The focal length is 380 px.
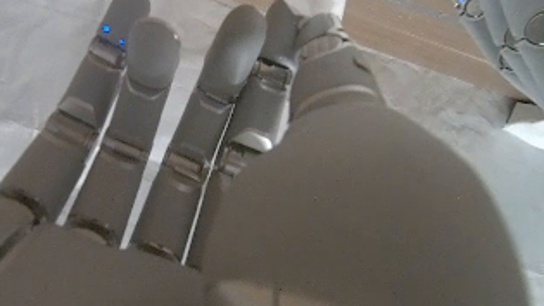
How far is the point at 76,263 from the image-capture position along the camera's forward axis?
62 millimetres

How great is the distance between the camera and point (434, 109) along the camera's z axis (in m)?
0.731

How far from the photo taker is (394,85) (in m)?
0.697

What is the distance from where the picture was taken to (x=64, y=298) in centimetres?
5.6

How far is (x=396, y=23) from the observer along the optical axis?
0.466 meters

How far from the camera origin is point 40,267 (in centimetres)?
5.8

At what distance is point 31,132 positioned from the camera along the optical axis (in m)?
0.511

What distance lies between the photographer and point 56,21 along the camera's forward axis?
0.498 m
